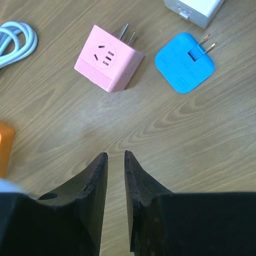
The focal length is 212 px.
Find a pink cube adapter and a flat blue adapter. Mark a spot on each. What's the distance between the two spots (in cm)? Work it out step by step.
Pink cube adapter: at (109, 59), depth: about 24.6 cm
Flat blue adapter: at (184, 63), depth: about 26.4 cm
Offset across the image: about 9.4 cm
Depth offset = 26.4 - 24.6 = 1.8 cm
Total distance = sqrt(offset across the image^2 + depth offset^2) = sqrt(9.4^2 + 1.8^2) = 9.6 cm
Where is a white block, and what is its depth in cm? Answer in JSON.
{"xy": [194, 9], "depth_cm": 21.0}
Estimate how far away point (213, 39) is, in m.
0.262
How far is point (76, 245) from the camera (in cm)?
6.2
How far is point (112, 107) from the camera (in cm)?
32.3
